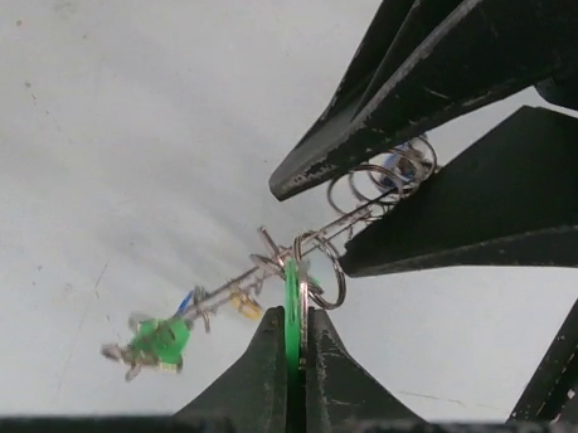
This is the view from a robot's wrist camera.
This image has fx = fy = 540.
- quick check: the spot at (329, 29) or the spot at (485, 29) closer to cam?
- The spot at (485, 29).
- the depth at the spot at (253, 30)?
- 16 inches.
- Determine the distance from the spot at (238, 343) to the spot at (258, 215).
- 4 inches.
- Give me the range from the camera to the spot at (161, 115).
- 16 inches.
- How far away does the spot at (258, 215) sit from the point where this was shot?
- 15 inches.
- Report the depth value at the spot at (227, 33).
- 16 inches.
